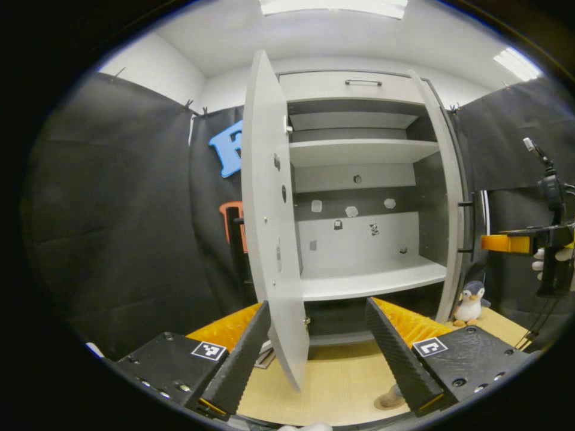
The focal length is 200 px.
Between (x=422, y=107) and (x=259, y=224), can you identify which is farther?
(x=422, y=107)

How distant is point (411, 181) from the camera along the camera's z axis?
0.632 metres

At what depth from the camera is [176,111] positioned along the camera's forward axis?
78.3 cm

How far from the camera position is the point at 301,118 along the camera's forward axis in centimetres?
55.7

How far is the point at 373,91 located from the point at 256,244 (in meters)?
0.535

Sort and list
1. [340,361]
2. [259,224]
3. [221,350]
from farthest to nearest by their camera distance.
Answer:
[340,361] > [259,224] > [221,350]

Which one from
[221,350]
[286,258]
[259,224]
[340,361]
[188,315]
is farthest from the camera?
[188,315]

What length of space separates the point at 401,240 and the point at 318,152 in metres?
0.496

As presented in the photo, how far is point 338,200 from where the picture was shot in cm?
68.0

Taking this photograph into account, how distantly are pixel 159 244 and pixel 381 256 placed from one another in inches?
38.09

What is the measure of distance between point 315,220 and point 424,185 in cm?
43.6

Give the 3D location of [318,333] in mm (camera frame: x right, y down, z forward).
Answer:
(80, 420, 488)

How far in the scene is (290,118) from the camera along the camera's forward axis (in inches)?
21.61

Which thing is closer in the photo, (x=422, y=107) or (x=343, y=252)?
(x=422, y=107)

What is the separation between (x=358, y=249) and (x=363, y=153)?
0.399m

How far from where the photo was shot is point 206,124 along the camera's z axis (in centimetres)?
98.2

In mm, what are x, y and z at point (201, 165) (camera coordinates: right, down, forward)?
(-503, -321, 992)

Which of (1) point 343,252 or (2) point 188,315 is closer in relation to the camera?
(1) point 343,252

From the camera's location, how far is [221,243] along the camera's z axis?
1004 millimetres

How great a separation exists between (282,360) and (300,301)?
8.09 inches

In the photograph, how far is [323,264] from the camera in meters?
0.697

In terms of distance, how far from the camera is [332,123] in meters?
0.598

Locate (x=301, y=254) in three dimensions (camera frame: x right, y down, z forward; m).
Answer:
(0.050, 0.167, 0.704)
